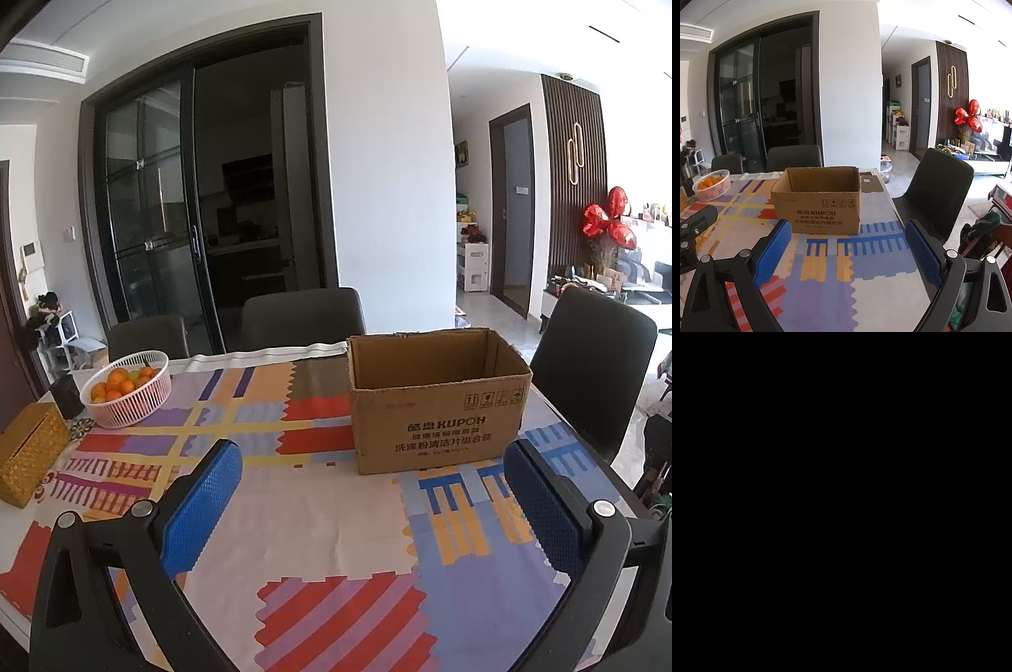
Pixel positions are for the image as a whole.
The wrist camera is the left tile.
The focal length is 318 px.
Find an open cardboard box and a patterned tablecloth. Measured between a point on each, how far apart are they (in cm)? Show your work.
Open cardboard box: pixel (437, 413), depth ≈ 38.0 cm
Patterned tablecloth: pixel (294, 517), depth ≈ 36.6 cm
Difference across the image ≈ 22.8 cm
Depth difference = 38.0 - 36.6 = 1.4 cm
Distance = √(difference across the image² + depth difference²) = √(22.8² + 1.4²) = 22.8 cm
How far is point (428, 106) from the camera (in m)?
1.171
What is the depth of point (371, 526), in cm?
35.2
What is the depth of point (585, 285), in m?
2.091
